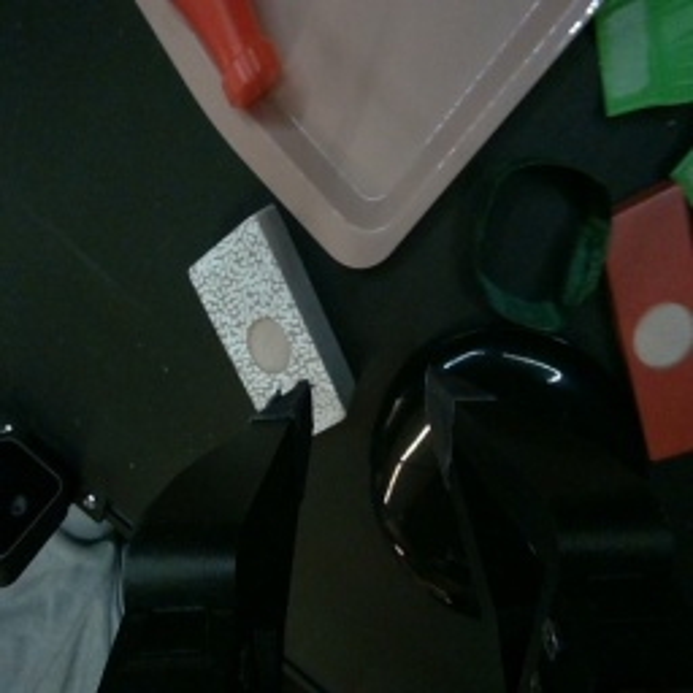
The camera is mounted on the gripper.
For this image, determine the depth of the grey speckled block at (266, 334). Use cm. Reply in plain English.
Roughly 17.9 centimeters.
How far from the camera would you say the pink tray at (407, 123) is (cm)? Reply in plain English.
15.9 centimeters, roughly.
please estimate depth for the spot at pixel (461, 664)
Use cm. Reply in plain English.
I'd estimate 23.3 centimeters.
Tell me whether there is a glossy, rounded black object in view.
Yes, there is a glossy, rounded black object in view.
So how far away from us is the spot at pixel (412, 458) in this picture (cm)? Reply in plain English.
Close to 17.7 centimeters.
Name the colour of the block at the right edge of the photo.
The block at the right edge is red with a pale round spot.
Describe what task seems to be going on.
A gripper with open jaws is over a dark surface with assorted objects, perhaps about to pick one up.
